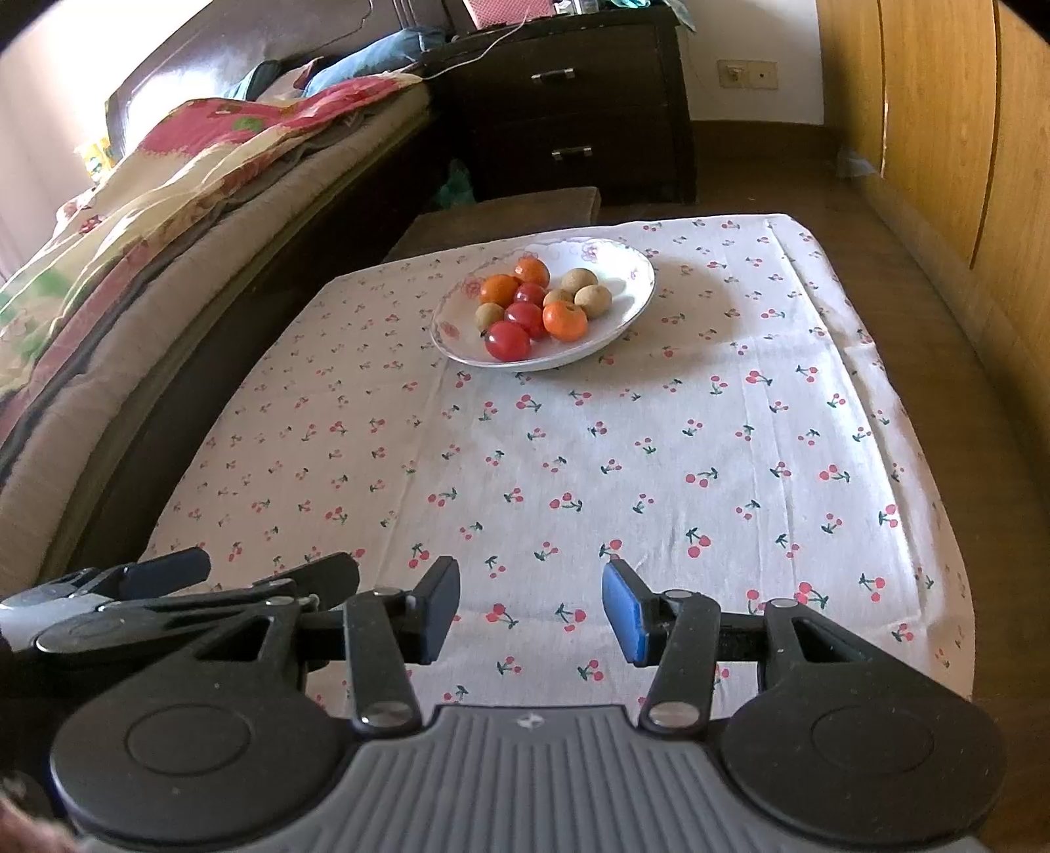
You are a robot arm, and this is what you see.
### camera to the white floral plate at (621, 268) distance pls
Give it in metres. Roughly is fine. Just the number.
0.40

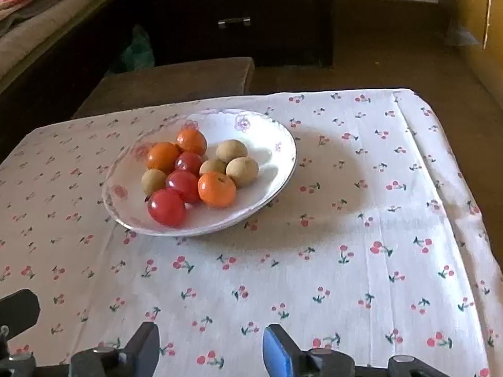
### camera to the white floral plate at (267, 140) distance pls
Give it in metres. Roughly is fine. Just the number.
0.37

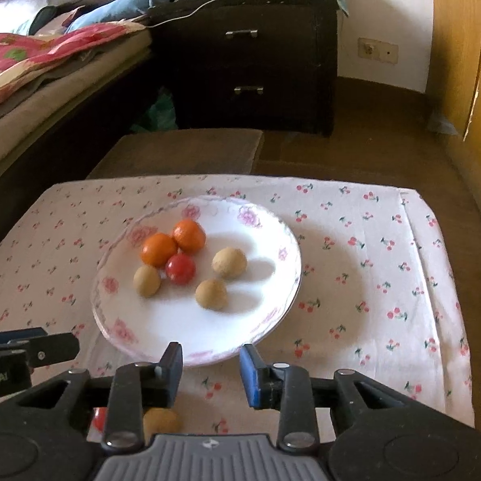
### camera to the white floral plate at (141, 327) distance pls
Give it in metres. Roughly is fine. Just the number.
0.26

